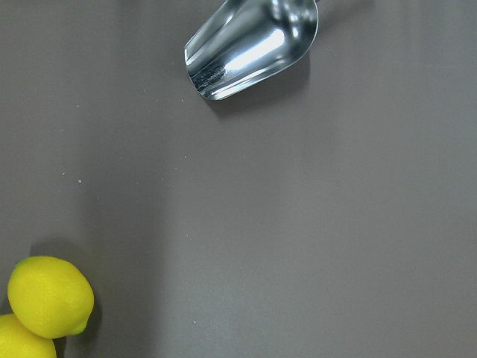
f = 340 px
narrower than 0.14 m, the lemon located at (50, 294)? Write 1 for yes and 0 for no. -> 1
